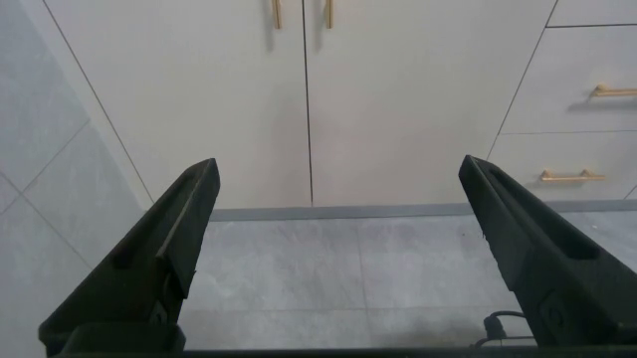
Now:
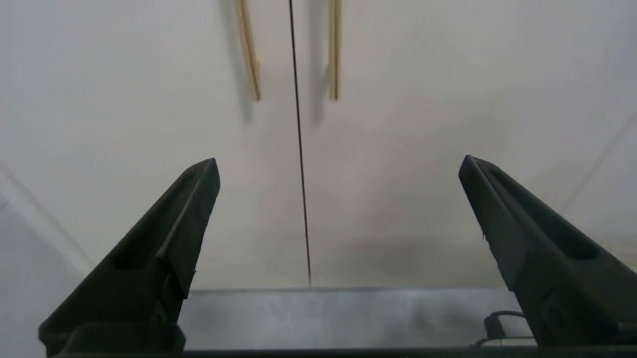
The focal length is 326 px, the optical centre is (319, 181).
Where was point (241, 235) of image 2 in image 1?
[261, 146]
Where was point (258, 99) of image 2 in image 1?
[278, 28]
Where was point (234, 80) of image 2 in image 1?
[265, 14]
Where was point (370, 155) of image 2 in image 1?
[354, 75]
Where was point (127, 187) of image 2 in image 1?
[184, 99]
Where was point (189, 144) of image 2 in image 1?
[231, 63]
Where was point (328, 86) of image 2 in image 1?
[325, 18]
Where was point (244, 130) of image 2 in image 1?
[269, 53]
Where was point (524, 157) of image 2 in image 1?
[461, 79]
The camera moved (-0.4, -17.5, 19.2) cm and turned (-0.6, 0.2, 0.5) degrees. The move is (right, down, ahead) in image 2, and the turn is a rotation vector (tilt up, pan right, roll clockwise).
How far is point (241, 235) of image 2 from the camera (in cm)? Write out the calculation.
In image 1: (261, 146)
Lens distortion: small
Without the rotation = (261, 146) rotated by (0.6, -0.2, -0.5) degrees = (259, 143)
Parallax in y = 143 − 235 = -92 px
Pixels from centre = 143 − 181 = -38 px
Depth = (focal length × move down − pixels from centre × move ahead) ÷ parallax = (326 × (-17.5) − (-38) × 19.2) ÷ (-92) = (-5705 − (-729.6)) ÷ (-92) = -4975.4 ÷ (-92) = 54.1 cm
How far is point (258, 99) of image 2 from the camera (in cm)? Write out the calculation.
In image 1: (278, 28)
Lens distortion: small
Without the rotation = (278, 28) rotated by (0.6, -0.2, -0.5) degrees = (275, 24)
Parallax in y = 24 − 99 = -75 px
Pixels from centre = 24 − 181 = -157 px
Depth = (focal length × move down − pixels from centre × move ahead) ÷ parallax = (326 × (-17.5) − (-157) × 19.2) ÷ (-75) = (-5705 − (-3014.4)) ÷ (-75) = -2690.6 ÷ (-75) = 35.9 cm
